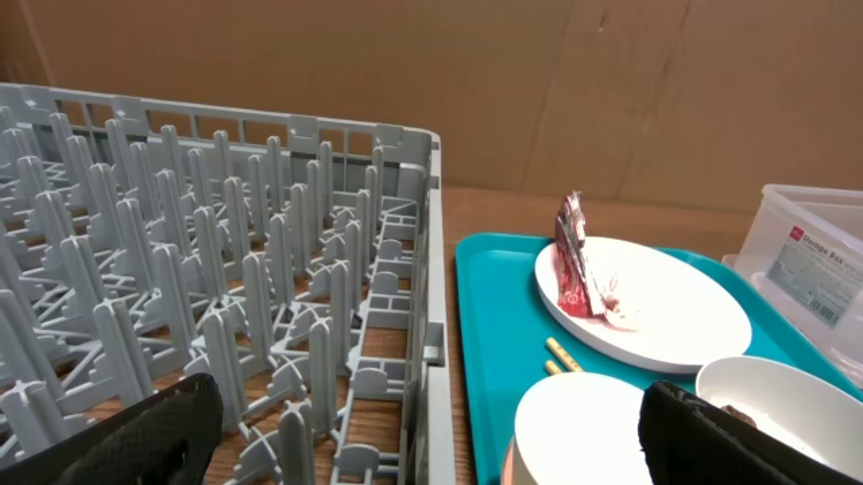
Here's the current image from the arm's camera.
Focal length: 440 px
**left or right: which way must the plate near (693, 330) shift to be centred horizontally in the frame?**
left

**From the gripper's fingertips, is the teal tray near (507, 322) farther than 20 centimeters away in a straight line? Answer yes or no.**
yes

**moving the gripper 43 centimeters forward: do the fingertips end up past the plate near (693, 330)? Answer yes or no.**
yes

